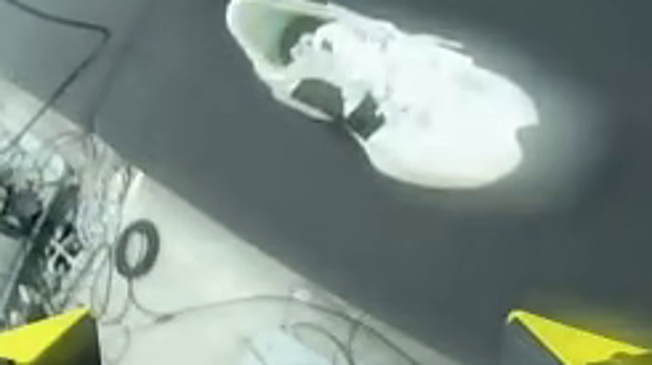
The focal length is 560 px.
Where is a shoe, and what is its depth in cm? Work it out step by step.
Position in the image: (437, 123)
Endpoints: (356, 140), (394, 27)
Size in pixels = sqrt((394 - 356)**2 + (140 - 27)**2) = 119 px
Real size ~ 9.3 cm
Depth = focal length * real size / size in pixels = 560 * 9.3 / 119 = 43.8 cm
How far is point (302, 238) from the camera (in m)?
0.509
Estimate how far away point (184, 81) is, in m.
0.690
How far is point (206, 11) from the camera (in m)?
0.727
